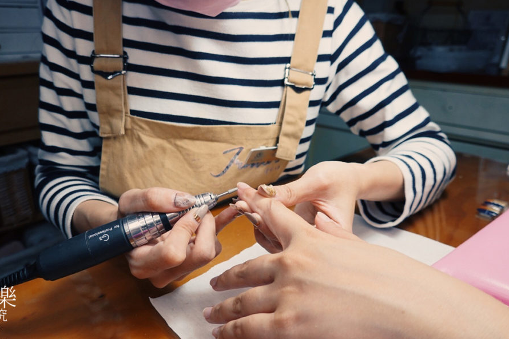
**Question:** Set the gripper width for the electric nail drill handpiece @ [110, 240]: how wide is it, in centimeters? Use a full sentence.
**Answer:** In reality, the electric nail drill handpiece @ [110, 240] is 2.4 centimeters wide.

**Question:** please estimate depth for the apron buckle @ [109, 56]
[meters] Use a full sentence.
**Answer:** Along the camera's viewing axis, the apron buckle @ [109, 56] is 0.431 meters out.

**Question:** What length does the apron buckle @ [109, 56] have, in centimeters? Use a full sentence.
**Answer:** From one end to the other, the apron buckle @ [109, 56] is roughly 3.6 centimeters.

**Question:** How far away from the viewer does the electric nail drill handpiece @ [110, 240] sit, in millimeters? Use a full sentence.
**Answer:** The range from the camera to the electric nail drill handpiece @ [110, 240] is 328 millimeters.

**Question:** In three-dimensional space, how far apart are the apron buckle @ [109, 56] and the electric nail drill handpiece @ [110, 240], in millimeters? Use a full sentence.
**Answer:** The electric nail drill handpiece @ [110, 240] lies at a distance from the apron buckle @ [109, 56] of about 194 millimeters.

